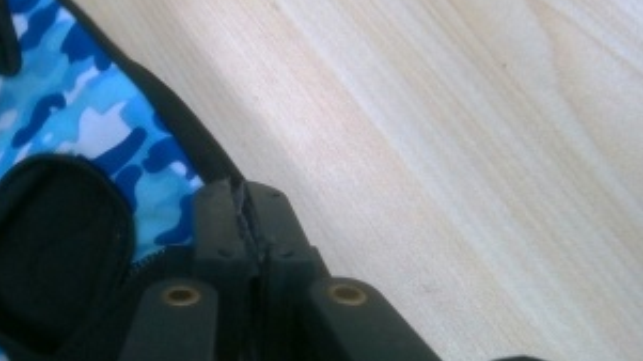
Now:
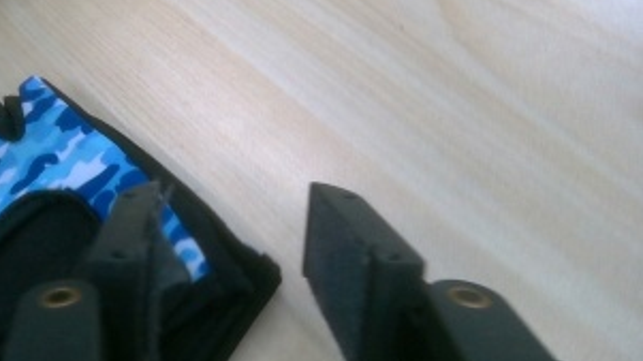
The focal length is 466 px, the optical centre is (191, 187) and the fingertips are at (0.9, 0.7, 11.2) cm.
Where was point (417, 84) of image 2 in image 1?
[506, 133]
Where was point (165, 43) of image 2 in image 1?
[246, 27]
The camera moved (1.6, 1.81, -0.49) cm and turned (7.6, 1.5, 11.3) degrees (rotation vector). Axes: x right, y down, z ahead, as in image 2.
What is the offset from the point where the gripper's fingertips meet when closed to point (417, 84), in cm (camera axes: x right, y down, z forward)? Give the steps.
Same point in image 1: (506, 133)
Lens distortion: small
Without the rotation = (506, 133) rotated by (-7.6, -1.5, -11.3) degrees = (474, 138)
Shift in x = 474 - 417 = 57 px
Pixels from centre = 474 - 191 = 283 px
Depth = (focal length * move right - pixels from centre * move ahead) / shift = (466 * 1.6 - 283 * (-0.49)) / 57 = (745.6 - (-138.67)) / 57 = 884.27 / 57 = 15.5 cm
Right of the camera = (x - centre x) * depth / focal length = (417 - 191) * 15.5 / 466 = 7.5 cm
Down from the camera = (y - centre y) * depth / focal length = (84 - 187) * 15.5 / 466 = -3.4 cm
From the fingertips = (right, down, depth) - fingertips = (7.5, -3.4, 15.5) - (0.9, 0.7, 11.2) = (6.6, -4.1, 4.3) cm
Between the fingers? no
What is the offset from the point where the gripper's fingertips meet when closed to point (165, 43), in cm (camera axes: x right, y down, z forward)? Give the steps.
Same point in image 1: (246, 27)
Lens distortion: small
Without the rotation = (246, 27) rotated by (-7.6, -1.5, -11.3) degrees = (207, 87)
Shift in y = 87 - 43 = 44 px
Pixels from centre = 87 - 187 = -100 px
Depth = (focal length * move down - pixels from centre * move ahead) / shift = (466 * 1.81 - (-100) * (-0.49)) / 44 = (843.46 - 49) / 44 = 794.46 / 44 = 18.1 cm
Right of the camera = (x - centre x) * depth / focal length = (165 - 191) * 18.1 / 466 = -1.0 cm
Down from the camera = (y - centre y) * depth / focal length = (43 - 187) * 18.1 / 466 = -5.6 cm
From the fingertips = (right, down, depth) - fingertips = (-1.0, -5.6, 18.1) - (0.9, 0.7, 11.2) = (-1.9, -6.3, 6.9) cm
Between the fingers? no
